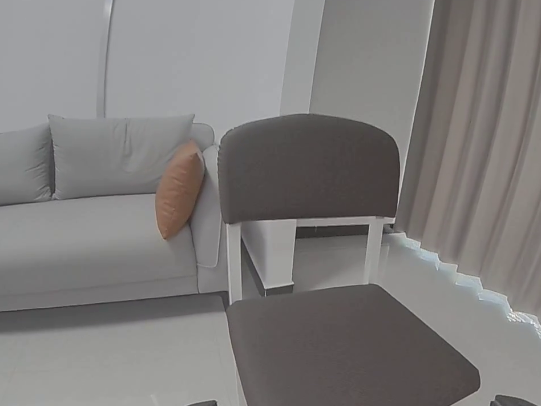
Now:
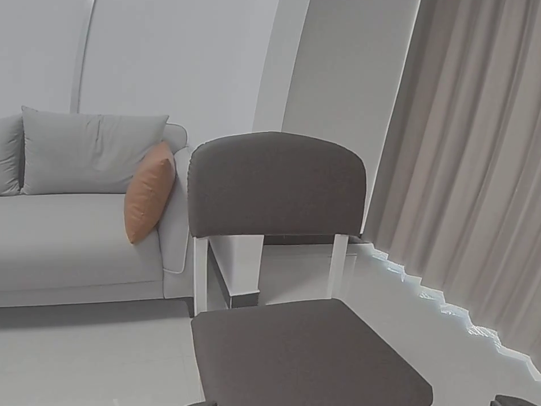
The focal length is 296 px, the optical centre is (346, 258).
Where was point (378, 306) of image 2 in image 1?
[414, 295]
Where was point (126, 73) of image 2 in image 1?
[149, 76]
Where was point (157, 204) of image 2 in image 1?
[188, 199]
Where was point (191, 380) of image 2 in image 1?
[227, 371]
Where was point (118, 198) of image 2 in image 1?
[149, 197]
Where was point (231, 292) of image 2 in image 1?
[266, 284]
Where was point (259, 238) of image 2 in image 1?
[291, 228]
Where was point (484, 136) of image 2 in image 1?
[514, 115]
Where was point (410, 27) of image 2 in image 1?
[429, 10]
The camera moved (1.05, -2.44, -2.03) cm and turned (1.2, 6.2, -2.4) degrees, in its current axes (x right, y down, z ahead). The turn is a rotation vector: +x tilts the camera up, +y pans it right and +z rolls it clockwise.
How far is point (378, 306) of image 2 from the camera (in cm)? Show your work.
In image 1: (414, 295)
Lens distortion: small
Without the rotation = (414, 295) rotated by (-1.2, -6.2, 2.4) degrees = (379, 303)
Shift in y = 303 - 306 = -3 px, too small to triangulate
Depth: about 165.7 cm
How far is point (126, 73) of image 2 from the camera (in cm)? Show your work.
In image 1: (149, 76)
Lens distortion: too large to triangulate
Depth: about 115.3 cm
